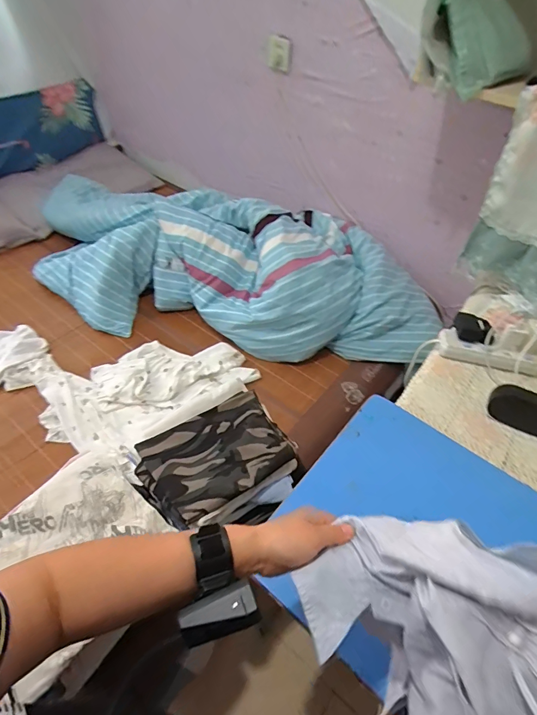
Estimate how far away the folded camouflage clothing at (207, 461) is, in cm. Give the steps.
Edge pixels: (152, 506), (288, 439)
Real size: about 28.5 cm
Size in pixels = sqrt((288 - 152)^2 + (506 - 439)^2) = 152 px
Focal length: about 390 px
Depth = focal length * real size / size in pixels = 390 * 28.5 / 152 = 73.1 cm
